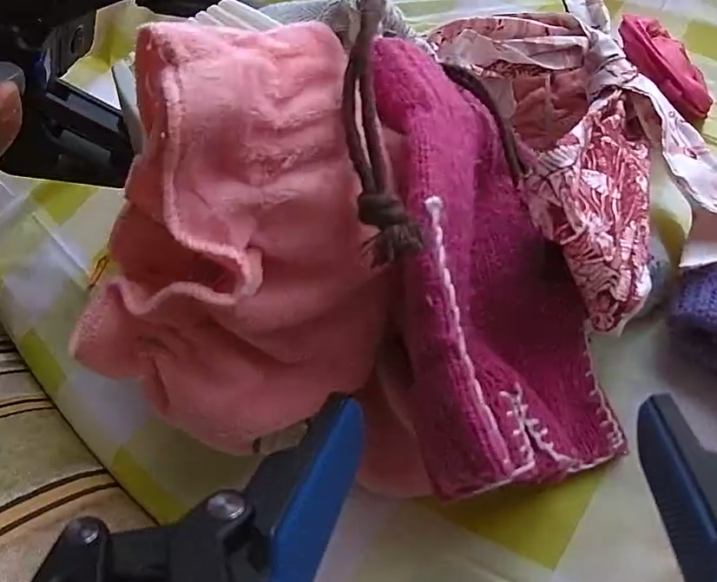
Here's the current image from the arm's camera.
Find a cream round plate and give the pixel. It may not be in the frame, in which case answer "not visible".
not visible
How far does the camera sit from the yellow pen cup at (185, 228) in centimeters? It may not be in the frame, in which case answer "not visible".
not visible
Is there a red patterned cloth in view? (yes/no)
Yes
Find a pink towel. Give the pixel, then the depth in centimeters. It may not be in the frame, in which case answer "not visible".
(233, 206), 11.1 centimeters
